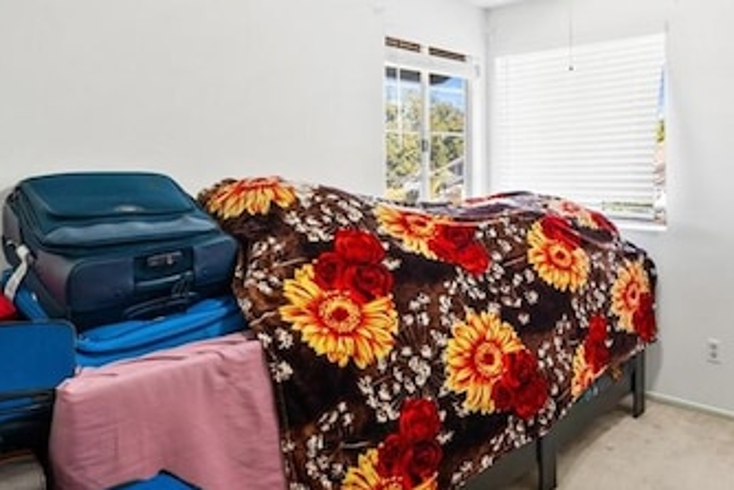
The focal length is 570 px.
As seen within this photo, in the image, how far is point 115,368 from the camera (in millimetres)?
1506

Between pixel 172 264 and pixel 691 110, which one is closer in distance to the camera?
pixel 172 264

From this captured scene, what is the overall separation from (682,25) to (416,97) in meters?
1.60

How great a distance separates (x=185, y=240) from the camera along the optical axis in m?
1.78

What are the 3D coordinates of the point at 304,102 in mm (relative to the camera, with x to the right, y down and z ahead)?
(-280, -703, 2815)

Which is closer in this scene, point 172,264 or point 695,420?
point 172,264

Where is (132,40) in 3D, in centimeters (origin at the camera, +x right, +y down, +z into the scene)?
(-85, -78, 229)

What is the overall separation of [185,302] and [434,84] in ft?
7.47

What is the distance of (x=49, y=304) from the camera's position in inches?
69.0

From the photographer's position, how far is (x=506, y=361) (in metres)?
2.08

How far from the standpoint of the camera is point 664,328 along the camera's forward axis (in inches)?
118

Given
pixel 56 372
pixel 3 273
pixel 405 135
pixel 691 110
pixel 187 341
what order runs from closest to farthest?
pixel 56 372, pixel 187 341, pixel 3 273, pixel 691 110, pixel 405 135

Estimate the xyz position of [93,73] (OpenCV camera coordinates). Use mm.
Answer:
(-947, -633, 2234)

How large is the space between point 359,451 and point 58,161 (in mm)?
1430

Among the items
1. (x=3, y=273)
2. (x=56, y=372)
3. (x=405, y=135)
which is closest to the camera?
(x=56, y=372)

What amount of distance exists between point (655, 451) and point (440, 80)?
7.88ft

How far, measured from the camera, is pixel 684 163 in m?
2.81

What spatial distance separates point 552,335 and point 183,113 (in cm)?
174

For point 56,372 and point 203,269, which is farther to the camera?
point 203,269

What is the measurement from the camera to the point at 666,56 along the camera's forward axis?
2.78 metres

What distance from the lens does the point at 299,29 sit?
2.76 metres

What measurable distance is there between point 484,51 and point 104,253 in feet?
9.23

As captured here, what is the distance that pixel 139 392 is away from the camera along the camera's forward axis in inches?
56.9
